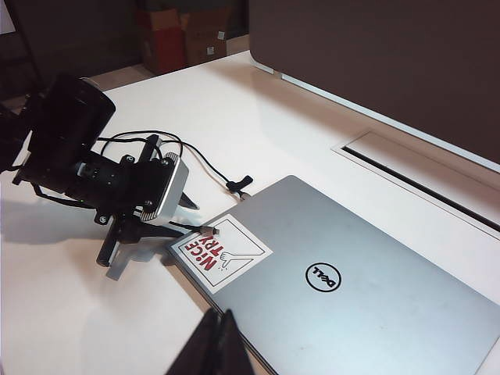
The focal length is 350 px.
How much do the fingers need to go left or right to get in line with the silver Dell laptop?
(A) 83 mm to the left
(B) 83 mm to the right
B

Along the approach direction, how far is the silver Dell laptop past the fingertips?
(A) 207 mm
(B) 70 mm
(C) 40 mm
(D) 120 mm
A

